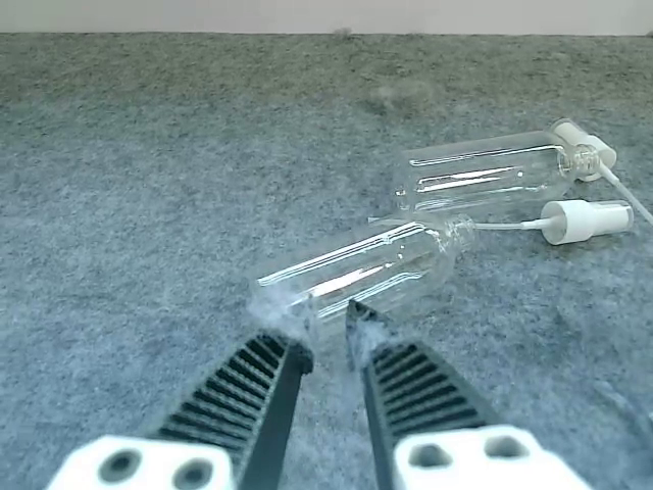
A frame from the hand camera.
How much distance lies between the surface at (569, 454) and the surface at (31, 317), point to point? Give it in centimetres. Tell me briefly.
The distance is about 25.4 cm.
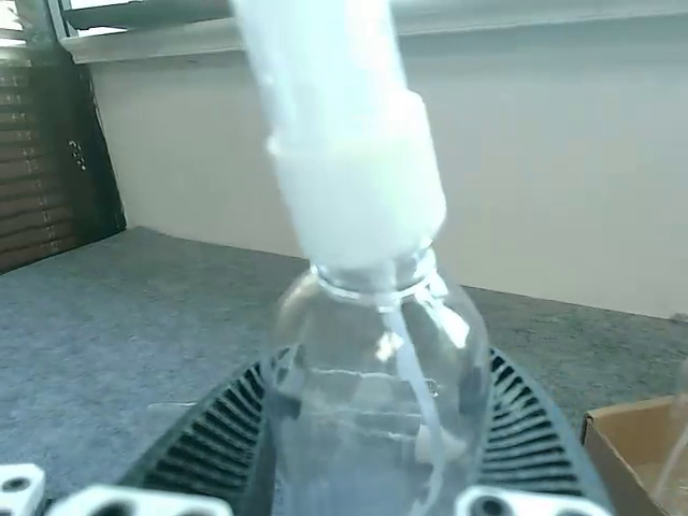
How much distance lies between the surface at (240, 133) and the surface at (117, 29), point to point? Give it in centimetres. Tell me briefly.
The distance is about 20.7 cm.
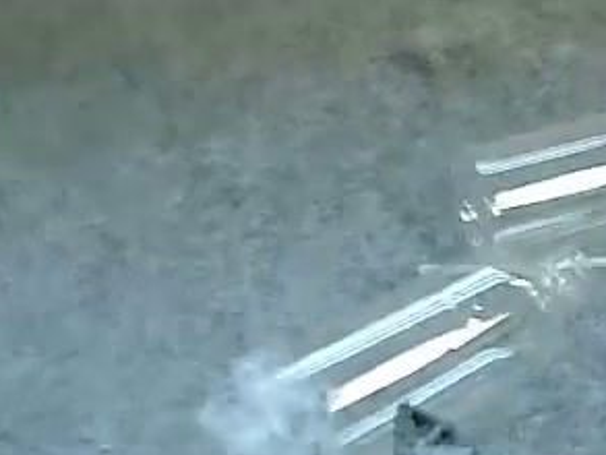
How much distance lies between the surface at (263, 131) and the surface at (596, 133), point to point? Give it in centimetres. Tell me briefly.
The distance is about 12.3 cm.
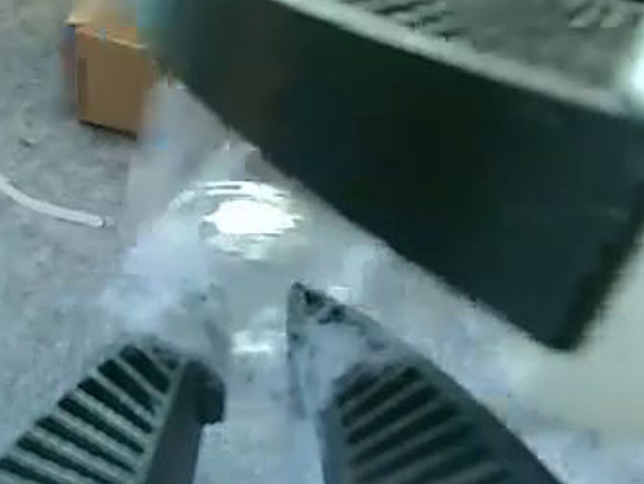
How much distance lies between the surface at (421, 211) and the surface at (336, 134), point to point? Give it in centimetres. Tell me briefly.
The distance is about 1.0 cm.
